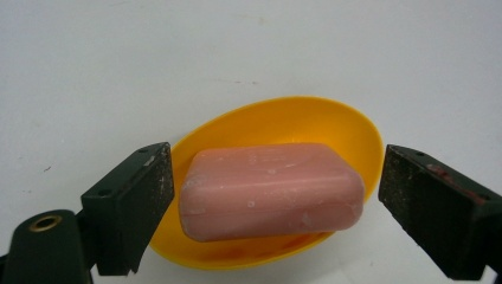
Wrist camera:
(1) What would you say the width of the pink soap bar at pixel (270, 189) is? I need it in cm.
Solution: 3.6 centimetres
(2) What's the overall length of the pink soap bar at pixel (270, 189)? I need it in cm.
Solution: 7.2 centimetres
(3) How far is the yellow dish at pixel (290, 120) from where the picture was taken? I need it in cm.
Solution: 14.8 centimetres
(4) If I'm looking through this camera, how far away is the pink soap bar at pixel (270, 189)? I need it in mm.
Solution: 100 millimetres
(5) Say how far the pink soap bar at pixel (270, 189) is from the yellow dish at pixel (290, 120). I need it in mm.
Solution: 59 millimetres
